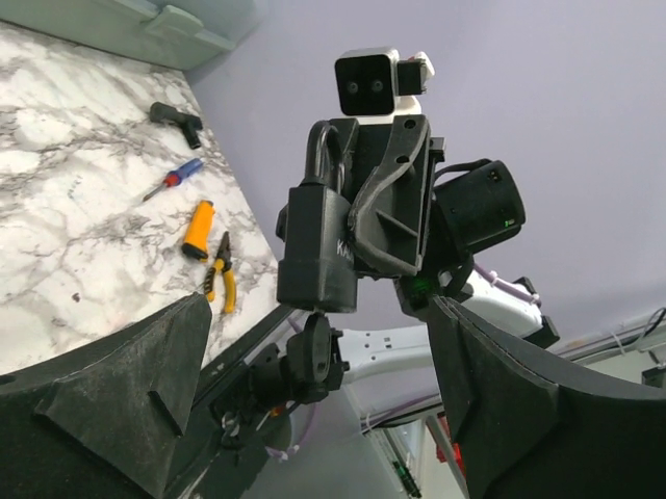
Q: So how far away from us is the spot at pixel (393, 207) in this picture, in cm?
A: Roughly 24.4 centimetres.
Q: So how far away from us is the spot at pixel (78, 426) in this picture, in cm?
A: Roughly 7.3 centimetres.
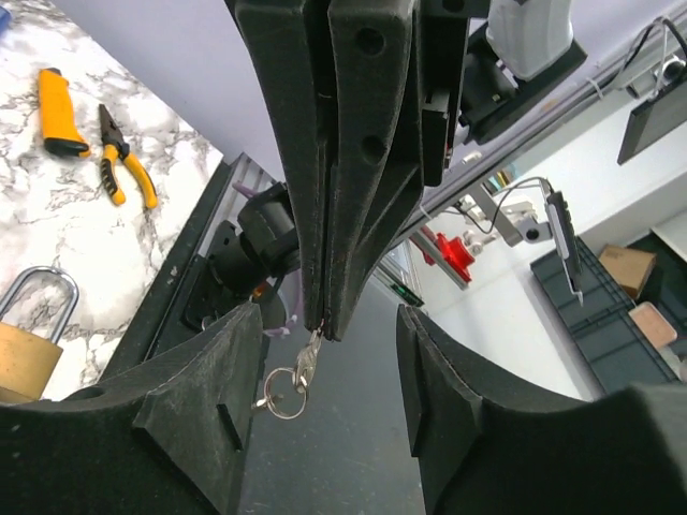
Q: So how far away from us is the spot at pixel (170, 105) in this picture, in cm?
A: Roughly 68.4 centimetres.
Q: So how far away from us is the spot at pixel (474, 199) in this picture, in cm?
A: Roughly 79.9 centimetres.
